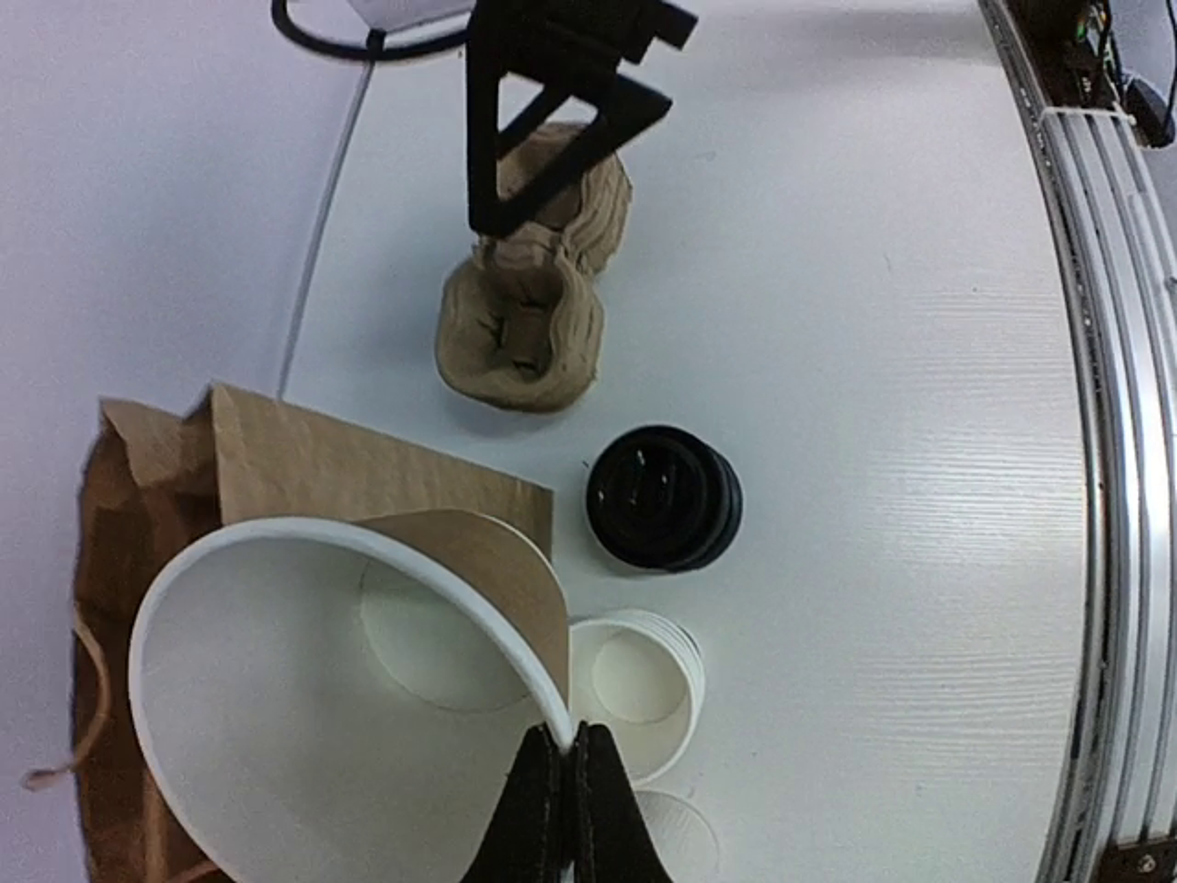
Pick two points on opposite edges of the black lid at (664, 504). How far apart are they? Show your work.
Real size: about 8.7 cm
Edge pixels: (664, 427), (664, 569)
Size in pixels = 569 - 427 = 142 px
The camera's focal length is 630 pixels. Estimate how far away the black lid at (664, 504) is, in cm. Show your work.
Depth = focal length * real size / size in pixels = 630 * 8.7 / 142 = 38.6 cm
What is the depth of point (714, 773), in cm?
38.5
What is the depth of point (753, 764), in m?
0.378
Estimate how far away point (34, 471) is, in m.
0.352
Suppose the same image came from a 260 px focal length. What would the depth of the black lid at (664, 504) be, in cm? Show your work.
Depth = focal length * real size / size in pixels = 260 * 8.7 / 142 = 15.9 cm
